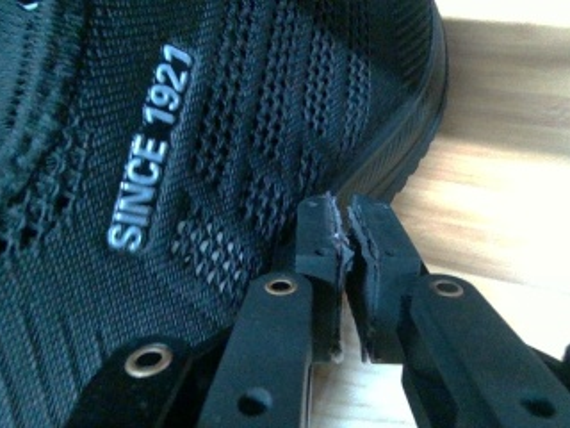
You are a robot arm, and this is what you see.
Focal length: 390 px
Is pixel [467, 316] nearer the camera than pixel [426, 159] is? Return JSON. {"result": true}
Camera-to-pixel [533, 307] range? Report lengths in cm. Return JSON. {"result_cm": 12.9}
Quick check: how far is pixel [467, 316] from pixel [369, 395]? Report lengths in cm. Return JSON. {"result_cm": 8.2}
distance from camera to pixel [524, 403]? Report lengths in cm. Return JSON. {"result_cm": 4.7}
dist pixel [426, 159] to pixel [533, 307]? Report lengths in cm. Return JSON. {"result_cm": 7.3}
What distance is pixel [544, 218] from the camera at? Report lengths in cm. Return JSON. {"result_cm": 14.5}
Let me know the depth of pixel [444, 255]. Report lengths in cm. Return JSON. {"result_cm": 14.5}
